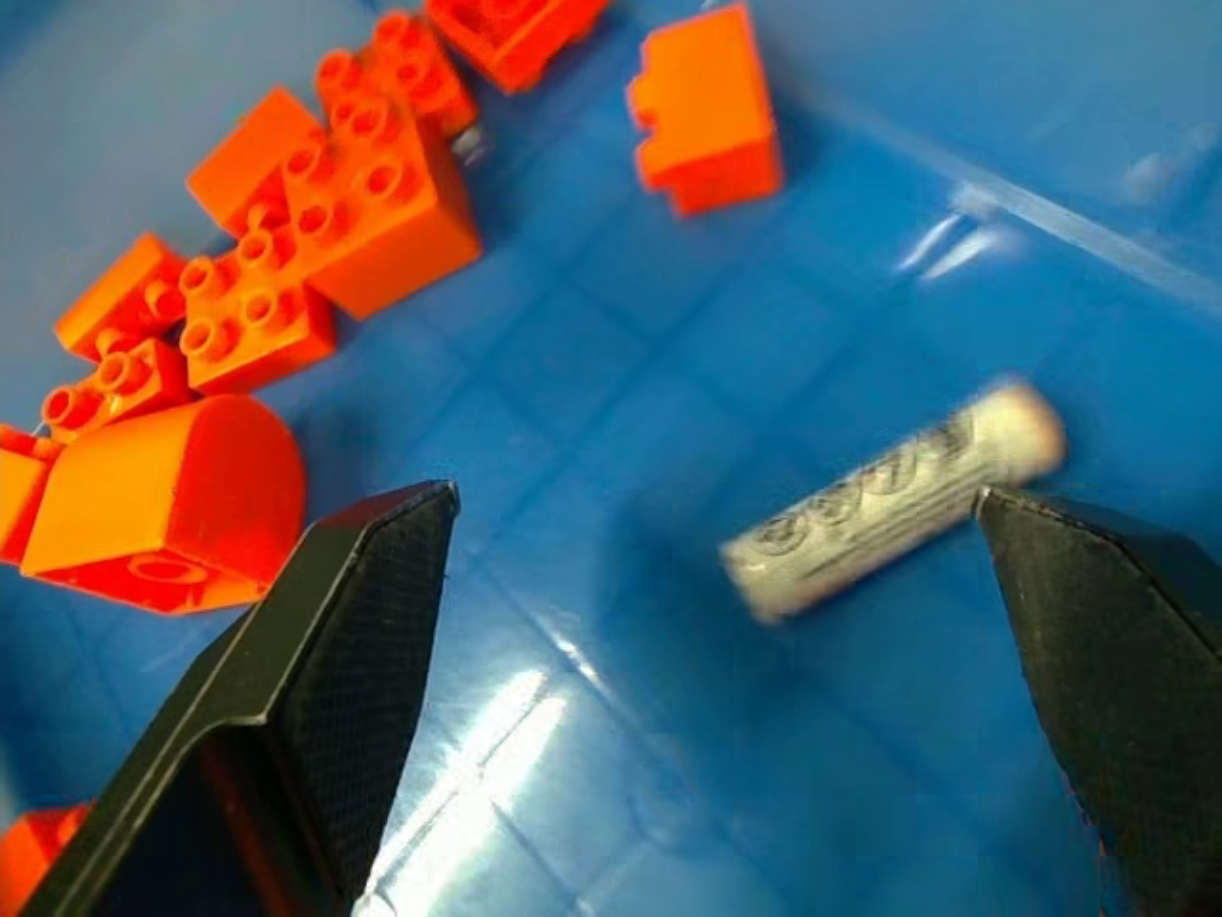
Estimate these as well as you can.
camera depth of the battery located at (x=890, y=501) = 107 mm
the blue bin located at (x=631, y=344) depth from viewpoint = 137 mm
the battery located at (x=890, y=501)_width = 14 mm
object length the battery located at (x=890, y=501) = 53 mm
